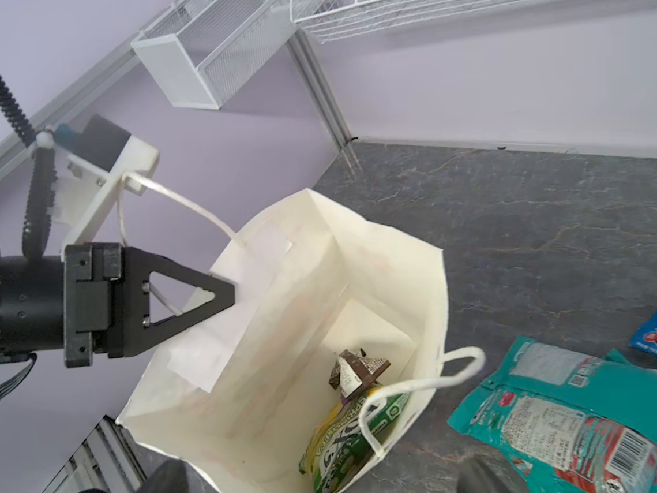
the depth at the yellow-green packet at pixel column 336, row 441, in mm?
about 355 millimetres

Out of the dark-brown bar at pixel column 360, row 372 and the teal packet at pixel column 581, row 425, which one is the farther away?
the dark-brown bar

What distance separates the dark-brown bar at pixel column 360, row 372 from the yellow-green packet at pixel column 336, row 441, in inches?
about 2.9 inches

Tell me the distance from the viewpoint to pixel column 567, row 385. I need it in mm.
about 345 millimetres

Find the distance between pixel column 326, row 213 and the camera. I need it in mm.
about 326 millimetres

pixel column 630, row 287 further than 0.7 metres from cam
no

